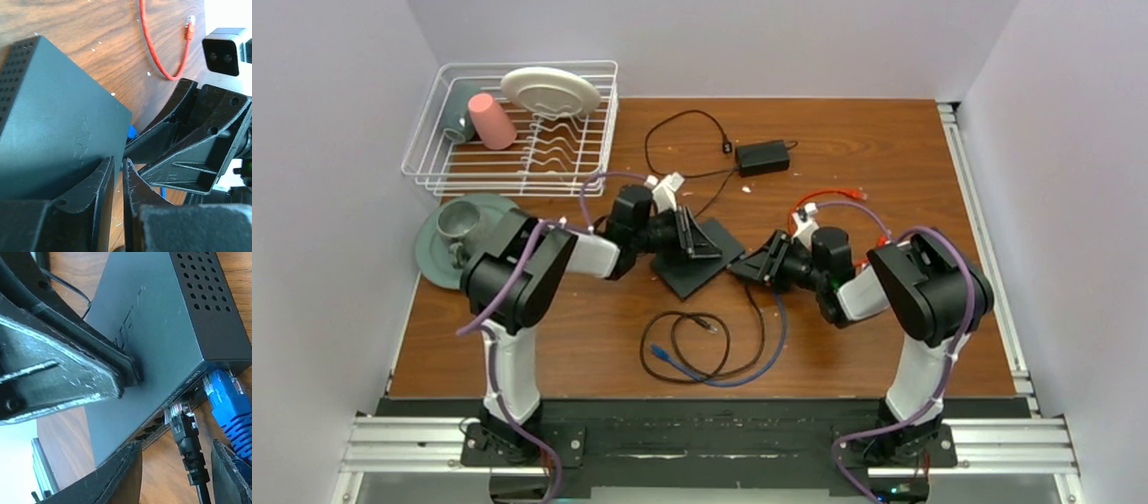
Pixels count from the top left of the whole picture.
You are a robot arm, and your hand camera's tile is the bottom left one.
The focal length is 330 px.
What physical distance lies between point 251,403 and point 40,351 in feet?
0.325

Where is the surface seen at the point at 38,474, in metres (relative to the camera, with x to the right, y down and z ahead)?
(-0.190, 0.211, 0.744)

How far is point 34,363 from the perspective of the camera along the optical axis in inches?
6.67

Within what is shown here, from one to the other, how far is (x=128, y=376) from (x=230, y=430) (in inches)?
2.40

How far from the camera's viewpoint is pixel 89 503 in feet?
0.257

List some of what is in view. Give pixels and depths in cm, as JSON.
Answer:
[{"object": "blue plug", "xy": [231, 407], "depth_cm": 11.7}, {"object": "black plug", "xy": [187, 428], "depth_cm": 14.4}]

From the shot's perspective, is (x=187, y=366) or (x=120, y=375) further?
(x=120, y=375)

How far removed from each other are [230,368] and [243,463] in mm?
38

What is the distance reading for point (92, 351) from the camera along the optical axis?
0.558 feet

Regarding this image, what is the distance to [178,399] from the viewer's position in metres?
0.142

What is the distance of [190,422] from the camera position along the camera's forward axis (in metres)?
0.145

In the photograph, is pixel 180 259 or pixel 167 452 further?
pixel 167 452

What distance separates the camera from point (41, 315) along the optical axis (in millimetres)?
179

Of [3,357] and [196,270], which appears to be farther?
[3,357]

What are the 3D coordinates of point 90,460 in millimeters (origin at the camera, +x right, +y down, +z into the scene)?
(-38, 89, 358)

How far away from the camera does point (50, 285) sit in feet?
0.642

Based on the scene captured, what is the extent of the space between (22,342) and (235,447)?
11.1 centimetres

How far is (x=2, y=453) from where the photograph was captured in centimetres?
77.7
